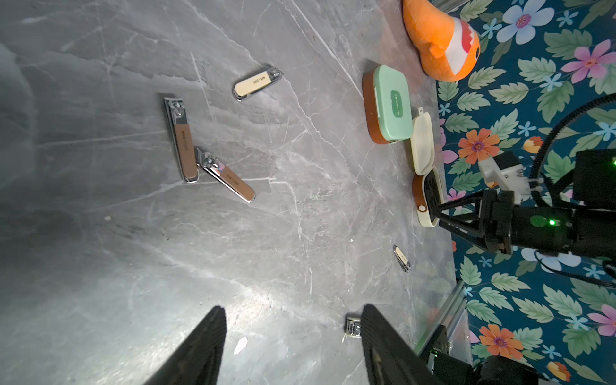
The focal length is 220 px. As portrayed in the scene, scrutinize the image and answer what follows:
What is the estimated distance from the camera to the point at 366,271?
31.2cm

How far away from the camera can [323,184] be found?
0.26 metres

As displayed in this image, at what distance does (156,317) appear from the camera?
0.14 meters

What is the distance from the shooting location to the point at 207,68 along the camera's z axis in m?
0.18

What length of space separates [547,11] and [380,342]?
0.80 metres

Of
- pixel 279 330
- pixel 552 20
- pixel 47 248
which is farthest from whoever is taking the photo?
pixel 552 20

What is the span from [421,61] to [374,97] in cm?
30.8

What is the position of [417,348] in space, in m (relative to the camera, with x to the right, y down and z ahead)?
(0.227, 0.273, 0.405)

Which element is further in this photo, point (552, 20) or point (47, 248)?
point (552, 20)

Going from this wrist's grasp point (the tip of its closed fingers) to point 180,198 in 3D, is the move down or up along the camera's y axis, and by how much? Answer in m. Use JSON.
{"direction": "up", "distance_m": 0.048}

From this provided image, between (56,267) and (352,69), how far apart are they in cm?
36.7

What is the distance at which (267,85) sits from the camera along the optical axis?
0.21 metres

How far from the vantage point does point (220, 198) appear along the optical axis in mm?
180

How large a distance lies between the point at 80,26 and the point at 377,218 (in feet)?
1.17

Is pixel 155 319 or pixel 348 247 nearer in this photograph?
pixel 155 319

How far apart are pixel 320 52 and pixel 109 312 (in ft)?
1.03

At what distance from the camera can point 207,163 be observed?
0.17m

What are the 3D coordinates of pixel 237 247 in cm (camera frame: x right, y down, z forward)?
(-5.2, 4.3, 18.6)

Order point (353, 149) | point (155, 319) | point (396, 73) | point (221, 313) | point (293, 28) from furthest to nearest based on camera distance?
point (396, 73) → point (353, 149) → point (293, 28) → point (155, 319) → point (221, 313)

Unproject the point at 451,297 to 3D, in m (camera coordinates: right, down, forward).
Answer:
(0.404, 0.253, 0.560)

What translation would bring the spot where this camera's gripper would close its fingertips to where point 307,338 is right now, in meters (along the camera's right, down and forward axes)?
(0.011, 0.094, 0.135)

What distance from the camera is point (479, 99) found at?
580 mm

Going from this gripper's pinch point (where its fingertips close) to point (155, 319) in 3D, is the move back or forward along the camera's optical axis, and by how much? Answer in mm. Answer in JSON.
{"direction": "forward", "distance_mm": 50}

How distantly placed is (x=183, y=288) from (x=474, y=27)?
84.5 centimetres

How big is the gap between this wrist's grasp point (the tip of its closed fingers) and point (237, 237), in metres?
0.11

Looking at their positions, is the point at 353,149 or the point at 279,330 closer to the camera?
the point at 279,330

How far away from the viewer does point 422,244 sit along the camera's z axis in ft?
1.51
